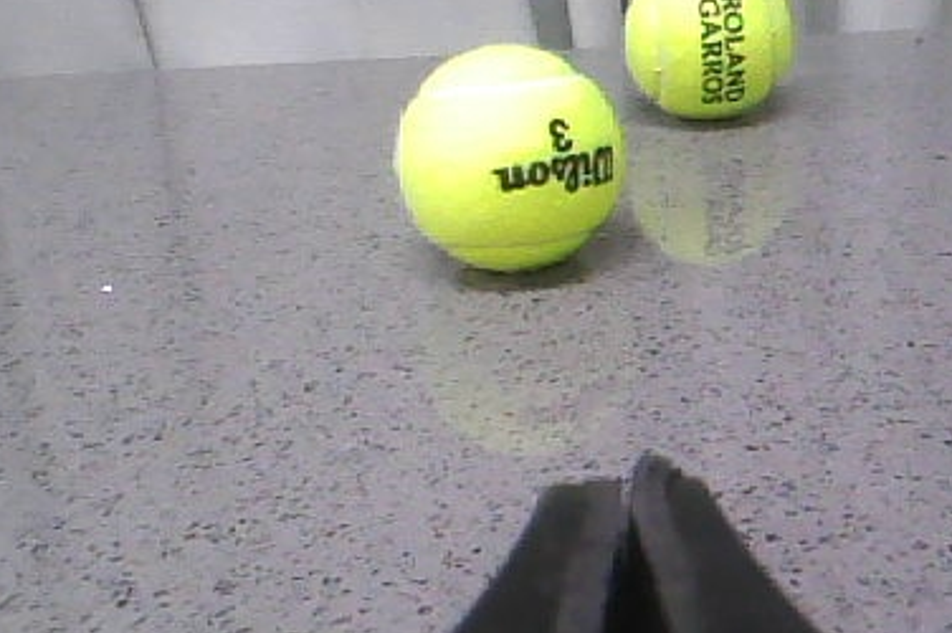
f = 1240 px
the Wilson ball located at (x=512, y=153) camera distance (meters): 0.35
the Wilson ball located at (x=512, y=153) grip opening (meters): 0.07
